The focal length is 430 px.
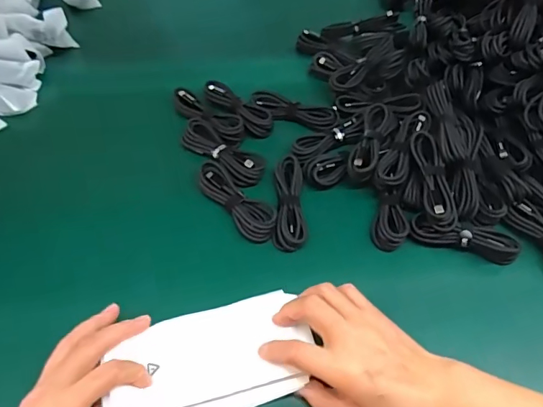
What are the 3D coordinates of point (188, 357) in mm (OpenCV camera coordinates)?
(-70, 131, 372)

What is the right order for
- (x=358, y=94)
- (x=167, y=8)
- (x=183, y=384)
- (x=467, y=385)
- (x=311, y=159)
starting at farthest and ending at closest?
(x=167, y=8), (x=358, y=94), (x=311, y=159), (x=183, y=384), (x=467, y=385)

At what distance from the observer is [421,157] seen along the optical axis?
0.460 metres

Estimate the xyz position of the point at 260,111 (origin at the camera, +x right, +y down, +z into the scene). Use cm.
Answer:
(-1.3, -11.2, 53.1)

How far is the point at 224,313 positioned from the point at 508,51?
1.513 ft

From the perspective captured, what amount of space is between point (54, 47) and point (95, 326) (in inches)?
16.93

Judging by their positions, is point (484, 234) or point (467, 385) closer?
point (467, 385)

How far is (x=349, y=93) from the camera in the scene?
21.34 inches

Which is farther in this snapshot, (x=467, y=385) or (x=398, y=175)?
(x=398, y=175)

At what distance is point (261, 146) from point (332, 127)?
0.296 feet

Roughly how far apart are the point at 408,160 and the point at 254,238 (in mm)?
188

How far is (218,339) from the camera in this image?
380 mm

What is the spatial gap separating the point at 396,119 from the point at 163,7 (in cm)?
45.6

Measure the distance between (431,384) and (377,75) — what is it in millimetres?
382

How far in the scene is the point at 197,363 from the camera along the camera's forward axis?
370 millimetres

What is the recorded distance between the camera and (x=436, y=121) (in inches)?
18.83

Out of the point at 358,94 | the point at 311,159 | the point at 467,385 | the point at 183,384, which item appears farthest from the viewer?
the point at 358,94

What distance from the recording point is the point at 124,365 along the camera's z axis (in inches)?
12.91

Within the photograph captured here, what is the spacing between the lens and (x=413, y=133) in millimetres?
474

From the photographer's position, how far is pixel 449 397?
12.36 inches

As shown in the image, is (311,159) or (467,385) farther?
(311,159)

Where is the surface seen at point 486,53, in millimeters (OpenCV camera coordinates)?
(263, -184, 518)

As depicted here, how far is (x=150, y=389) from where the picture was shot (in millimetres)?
354
